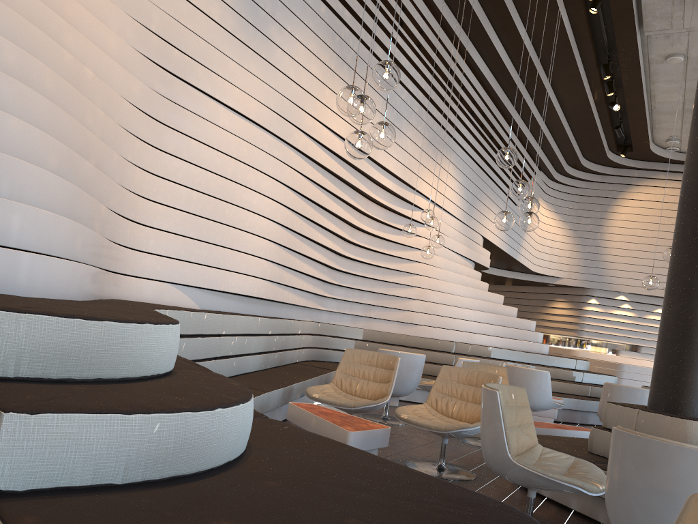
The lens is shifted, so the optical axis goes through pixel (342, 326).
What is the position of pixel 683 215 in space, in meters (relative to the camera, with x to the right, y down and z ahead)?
(2.21, -0.72, 3.88)

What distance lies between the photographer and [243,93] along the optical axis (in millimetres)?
4846

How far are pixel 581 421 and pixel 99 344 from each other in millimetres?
8239

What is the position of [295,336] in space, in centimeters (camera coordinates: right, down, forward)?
(-56, 11, 717)

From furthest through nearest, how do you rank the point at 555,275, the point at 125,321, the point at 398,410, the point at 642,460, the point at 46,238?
the point at 555,275 → the point at 398,410 → the point at 46,238 → the point at 642,460 → the point at 125,321

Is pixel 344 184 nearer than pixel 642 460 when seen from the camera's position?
No

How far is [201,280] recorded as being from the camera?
4.73m

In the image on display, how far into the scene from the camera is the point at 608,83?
10.9 meters

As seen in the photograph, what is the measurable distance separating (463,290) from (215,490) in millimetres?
8398

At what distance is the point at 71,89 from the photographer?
3.06 metres

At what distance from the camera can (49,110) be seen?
9.06 feet

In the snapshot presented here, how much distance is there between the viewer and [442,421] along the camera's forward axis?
4.51 metres

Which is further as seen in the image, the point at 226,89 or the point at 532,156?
the point at 532,156

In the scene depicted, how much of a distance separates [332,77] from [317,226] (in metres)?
1.51

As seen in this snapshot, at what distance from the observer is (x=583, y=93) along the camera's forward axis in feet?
36.5

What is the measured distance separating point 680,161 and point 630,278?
9.75 ft

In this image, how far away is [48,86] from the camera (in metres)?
2.87

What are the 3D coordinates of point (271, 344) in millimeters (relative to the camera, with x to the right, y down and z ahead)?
(-720, 182, 6150)

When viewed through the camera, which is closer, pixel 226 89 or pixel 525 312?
pixel 226 89

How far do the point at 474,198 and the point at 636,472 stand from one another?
8727 millimetres

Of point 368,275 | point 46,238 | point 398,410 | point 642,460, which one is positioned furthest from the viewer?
point 368,275

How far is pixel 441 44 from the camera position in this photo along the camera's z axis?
28.0ft

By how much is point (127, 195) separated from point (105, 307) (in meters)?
1.79
